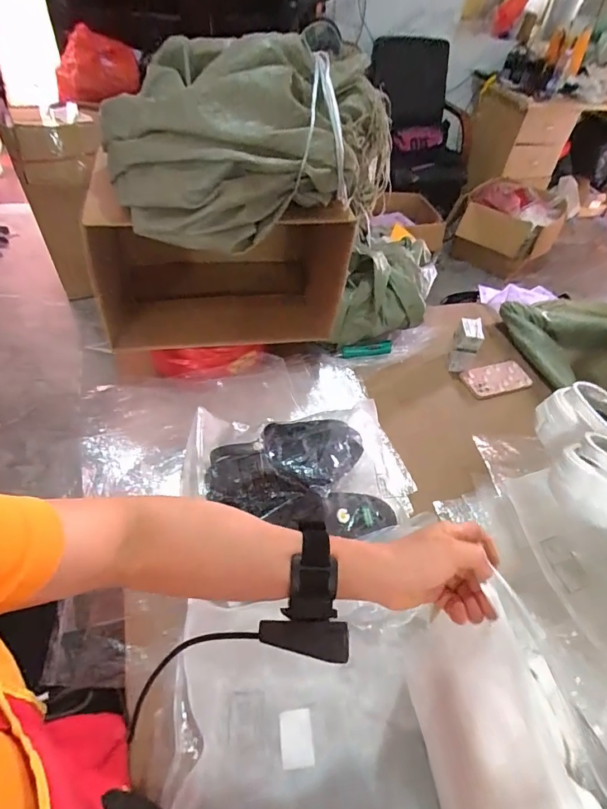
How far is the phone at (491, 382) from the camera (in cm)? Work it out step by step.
Edges: (466, 387), (526, 373)
Physical size across the line of sight ≈ 14.3 cm
Apparent size = √((526 - 466)² + (387 - 373)²) = 62 px
Focal length ≈ 440 px
Depth = focal length · physical size / apparent size = 440 · 14.3 / 62 = 101.5 cm
